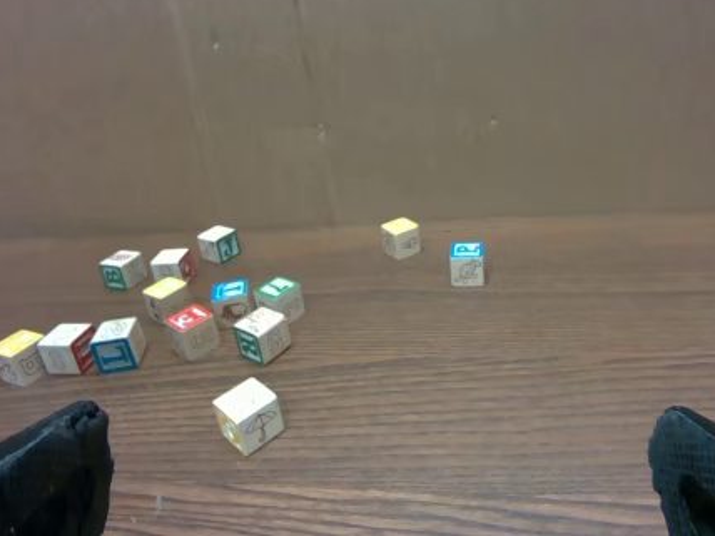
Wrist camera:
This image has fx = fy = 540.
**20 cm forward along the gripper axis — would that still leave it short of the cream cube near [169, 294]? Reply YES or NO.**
YES

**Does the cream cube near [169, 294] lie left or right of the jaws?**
left

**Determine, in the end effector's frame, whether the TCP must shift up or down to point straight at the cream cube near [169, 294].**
down

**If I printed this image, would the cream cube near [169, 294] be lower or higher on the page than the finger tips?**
higher

